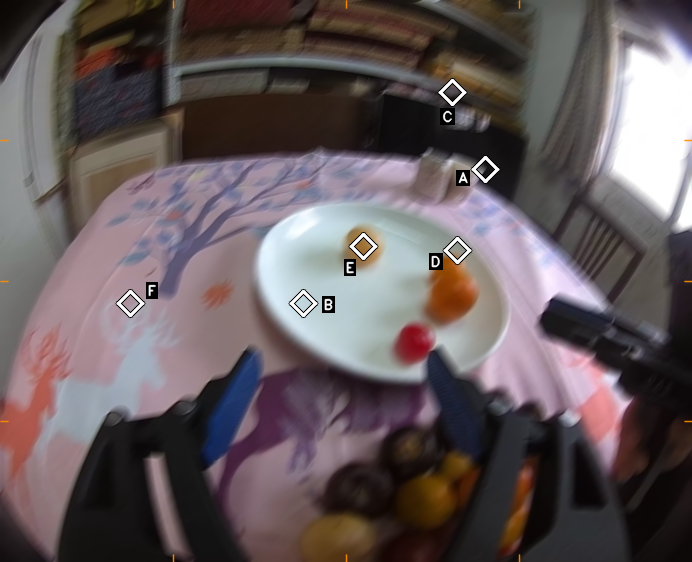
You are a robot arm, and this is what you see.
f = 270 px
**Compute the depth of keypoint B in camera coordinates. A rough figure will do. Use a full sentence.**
The distance between the lens and keypoint B is 237 mm.

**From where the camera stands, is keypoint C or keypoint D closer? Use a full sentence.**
Of keypoint C and keypoint D, the one in front from the camera's view is keypoint D.

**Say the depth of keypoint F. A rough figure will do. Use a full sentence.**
The range from the camera to keypoint F is 209 mm.

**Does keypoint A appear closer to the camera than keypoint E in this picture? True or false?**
False.

